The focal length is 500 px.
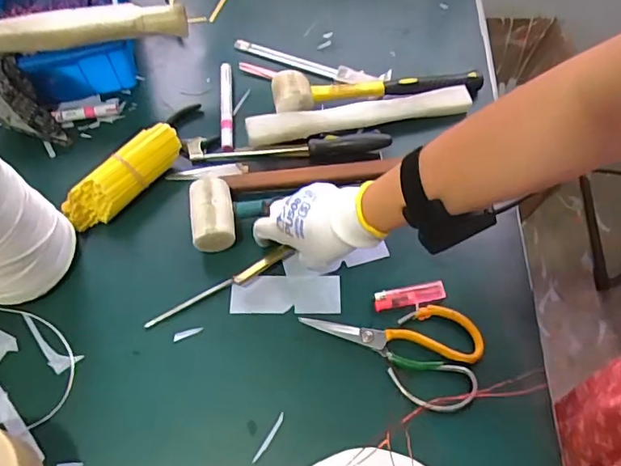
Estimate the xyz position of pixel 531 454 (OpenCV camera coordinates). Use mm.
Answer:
(209, 209, 471)

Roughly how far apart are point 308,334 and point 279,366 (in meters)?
0.04

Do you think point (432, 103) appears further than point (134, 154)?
Yes

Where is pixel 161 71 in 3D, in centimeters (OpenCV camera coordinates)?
(-21.3, -23.0, 71.0)

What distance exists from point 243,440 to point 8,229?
29.4 centimetres

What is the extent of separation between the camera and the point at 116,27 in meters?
0.60

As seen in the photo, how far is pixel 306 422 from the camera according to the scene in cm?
48.8

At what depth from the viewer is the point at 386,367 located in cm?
50.3

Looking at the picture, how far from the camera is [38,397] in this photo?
0.50 meters

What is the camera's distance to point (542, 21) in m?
1.29

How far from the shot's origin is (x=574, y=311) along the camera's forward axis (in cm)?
136.3

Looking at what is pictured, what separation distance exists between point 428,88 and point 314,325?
0.36m

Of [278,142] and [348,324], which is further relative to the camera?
[278,142]

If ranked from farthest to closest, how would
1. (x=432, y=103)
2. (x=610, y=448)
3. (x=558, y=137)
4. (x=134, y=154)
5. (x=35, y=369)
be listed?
(x=432, y=103), (x=134, y=154), (x=35, y=369), (x=610, y=448), (x=558, y=137)

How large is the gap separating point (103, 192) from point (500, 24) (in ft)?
3.74

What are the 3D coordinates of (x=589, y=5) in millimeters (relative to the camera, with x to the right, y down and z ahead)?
(733, -597, 1305)

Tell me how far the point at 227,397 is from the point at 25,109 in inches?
17.40

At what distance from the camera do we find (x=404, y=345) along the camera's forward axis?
0.52m

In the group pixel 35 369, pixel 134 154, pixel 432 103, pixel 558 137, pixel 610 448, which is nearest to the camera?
pixel 558 137

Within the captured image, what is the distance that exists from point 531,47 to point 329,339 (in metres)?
1.15

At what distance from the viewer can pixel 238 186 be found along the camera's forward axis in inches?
23.80

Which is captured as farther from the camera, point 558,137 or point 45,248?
point 45,248

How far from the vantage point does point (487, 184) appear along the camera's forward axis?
0.36 metres
